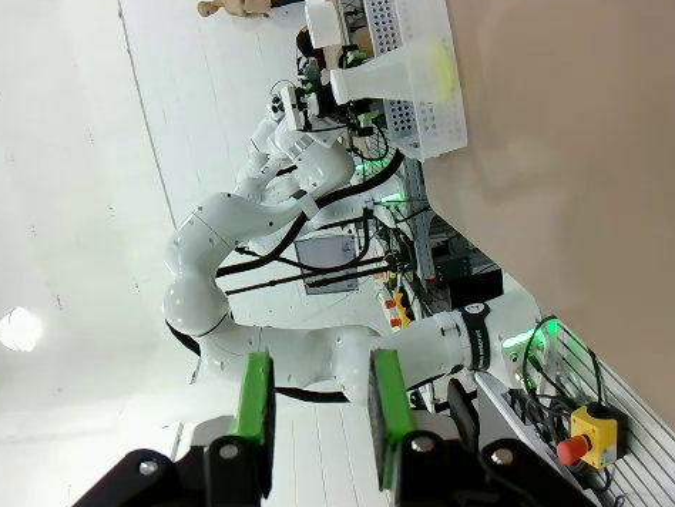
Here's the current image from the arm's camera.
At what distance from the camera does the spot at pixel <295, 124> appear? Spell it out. eighty-seven centimetres
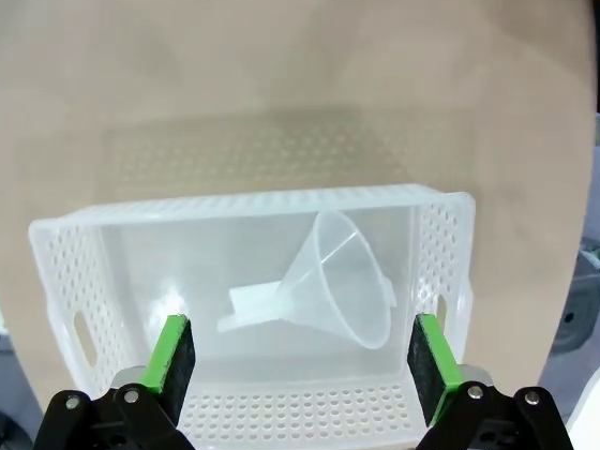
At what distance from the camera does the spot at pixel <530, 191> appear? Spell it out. twenty-nine centimetres
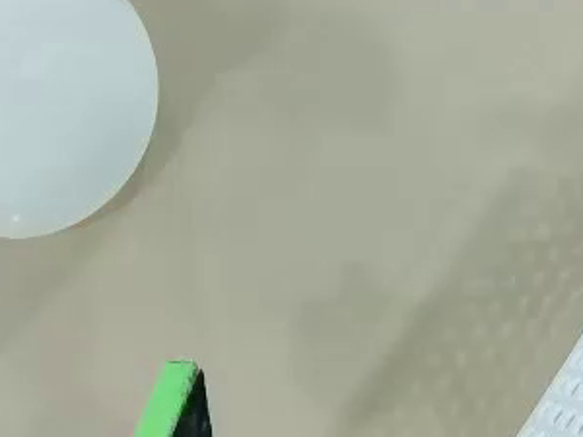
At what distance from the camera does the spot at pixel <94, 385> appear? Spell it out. twenty-five centimetres
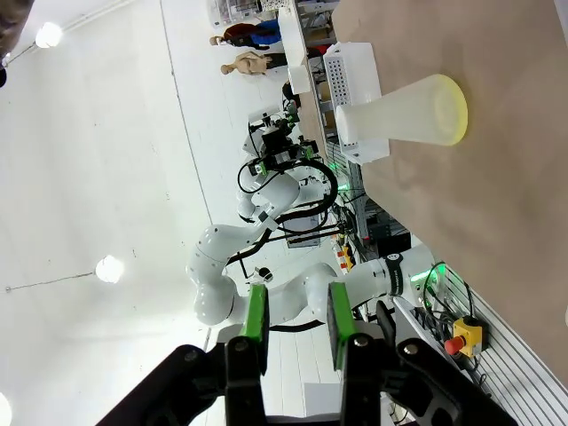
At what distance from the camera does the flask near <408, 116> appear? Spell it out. thirty-four centimetres
